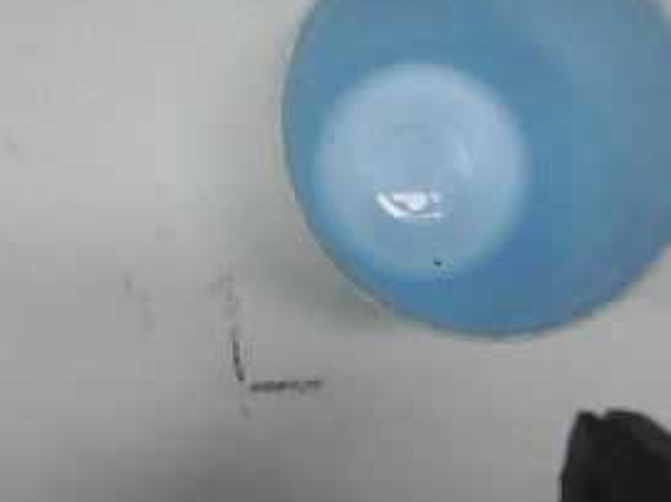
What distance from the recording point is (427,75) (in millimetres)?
293

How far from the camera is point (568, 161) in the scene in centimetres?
26.8

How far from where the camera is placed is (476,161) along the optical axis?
29.3 cm

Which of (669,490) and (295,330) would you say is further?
(295,330)

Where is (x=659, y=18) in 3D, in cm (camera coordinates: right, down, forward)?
(5.8, -4.2, 21.8)

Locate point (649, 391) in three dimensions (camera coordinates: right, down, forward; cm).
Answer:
(7.5, 3.3, 29.3)

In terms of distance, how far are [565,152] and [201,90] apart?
0.087 metres

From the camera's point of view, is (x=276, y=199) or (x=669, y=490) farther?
(x=276, y=199)

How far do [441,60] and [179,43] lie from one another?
63mm

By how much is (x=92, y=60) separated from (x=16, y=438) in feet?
0.297

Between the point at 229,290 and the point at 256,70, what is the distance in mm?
53

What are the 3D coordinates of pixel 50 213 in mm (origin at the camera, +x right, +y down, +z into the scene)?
(-67, -9, 284)

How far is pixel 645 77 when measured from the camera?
22.8cm

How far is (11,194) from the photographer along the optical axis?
0.929 ft

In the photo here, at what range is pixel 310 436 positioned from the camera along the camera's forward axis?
0.938ft

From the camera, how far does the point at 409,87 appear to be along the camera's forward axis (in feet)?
0.961

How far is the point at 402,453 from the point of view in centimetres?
28.8

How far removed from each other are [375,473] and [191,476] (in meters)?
0.043

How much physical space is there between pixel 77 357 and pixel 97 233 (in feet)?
0.096

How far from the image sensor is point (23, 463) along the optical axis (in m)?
0.280

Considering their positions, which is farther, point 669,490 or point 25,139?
point 25,139
